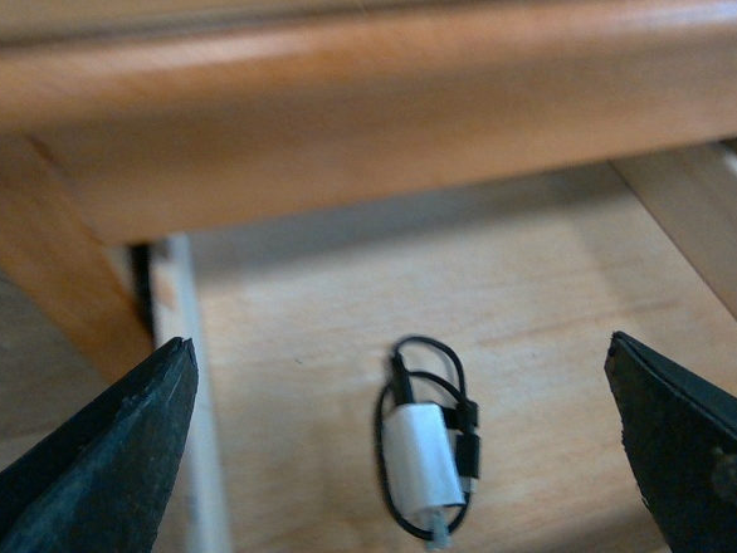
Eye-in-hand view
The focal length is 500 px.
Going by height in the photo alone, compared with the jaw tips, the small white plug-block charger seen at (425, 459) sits lower.
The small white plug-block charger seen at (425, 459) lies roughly 16 cm from the fingertips.
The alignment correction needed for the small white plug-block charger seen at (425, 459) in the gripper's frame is 3 cm right and 14 cm down.
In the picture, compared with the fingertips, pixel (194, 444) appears lower.
